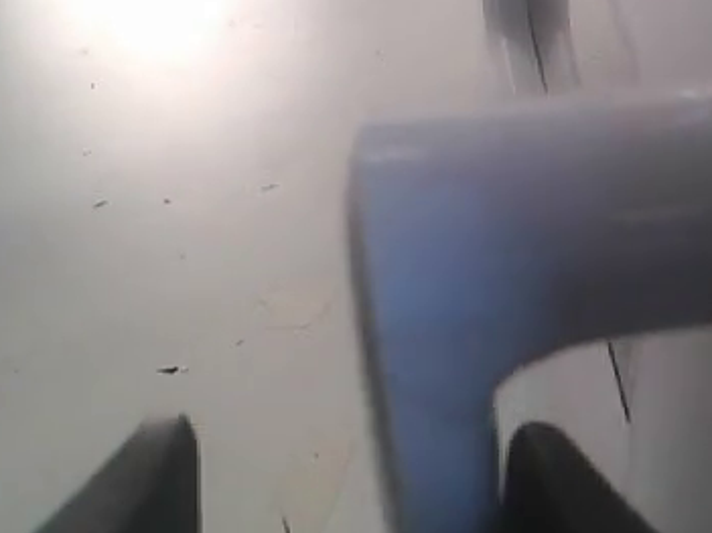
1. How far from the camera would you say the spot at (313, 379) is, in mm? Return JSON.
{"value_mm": 351}
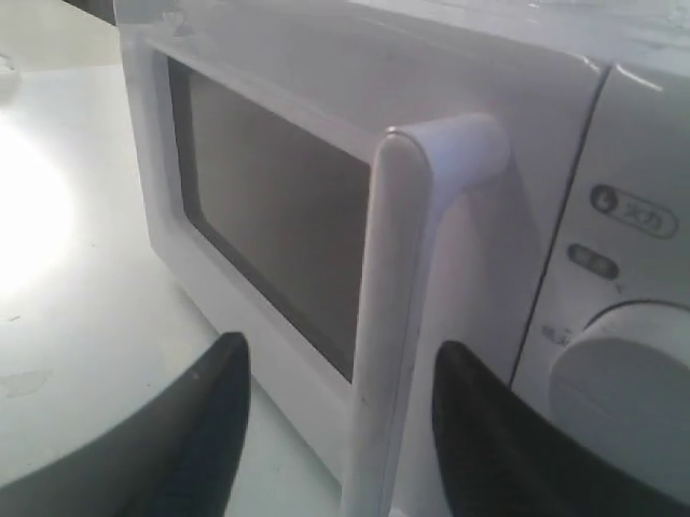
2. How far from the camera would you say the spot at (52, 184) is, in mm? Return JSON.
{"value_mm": 608}
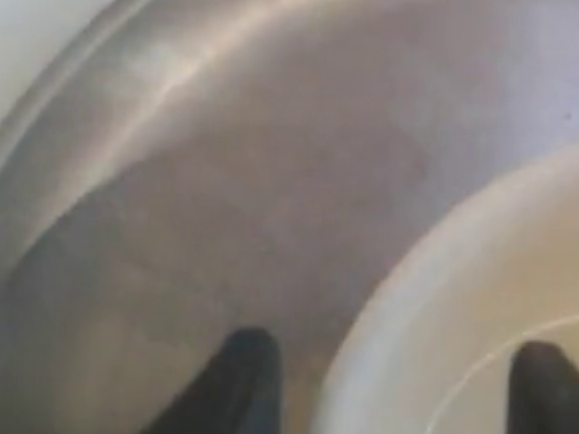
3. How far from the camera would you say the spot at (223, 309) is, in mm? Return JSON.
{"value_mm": 187}
